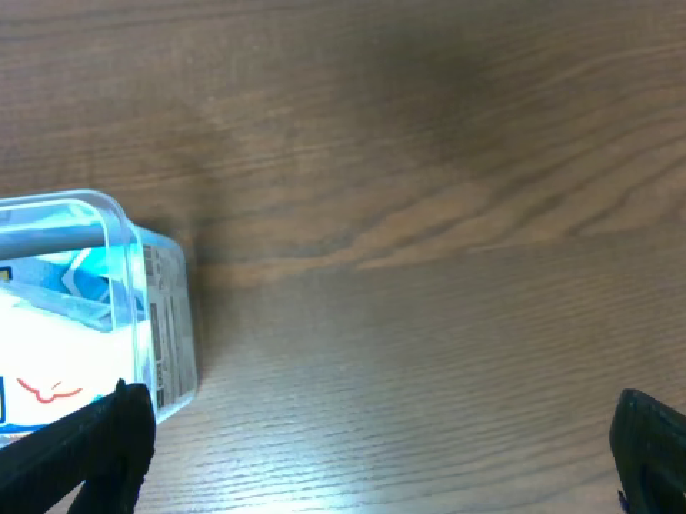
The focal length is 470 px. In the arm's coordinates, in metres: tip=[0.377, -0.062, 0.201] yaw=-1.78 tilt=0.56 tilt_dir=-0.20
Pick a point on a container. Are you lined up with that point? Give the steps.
Container: pixel (57, 242)
Going straight down, the gripper lands at: (384, 350)
Error right in the image: about -0.194 m
Error up in the image: about 0.063 m
Image right, in the arm's axes = (cos(yaw), sin(yaw)) = (cos(-1.78), sin(-1.78)) = (-0.208, -0.978)
Image up, in the arm's axes = (-sin(yaw), cos(yaw)) = (0.978, -0.208)
Move = error right * image right + error up * image up = -0.194 * (-0.208, -0.978) + 0.063 * (0.978, -0.208) = (0.102, 0.177) m
New position = tip + move = (0.377, -0.062) + (0.102, 0.177) = (0.479, 0.115) m
Length of the move = sqrt(0.102^2 + 0.177^2) = 0.204 m
Lined up (within 0.02 m)? 0.204 >= 0.02, so no
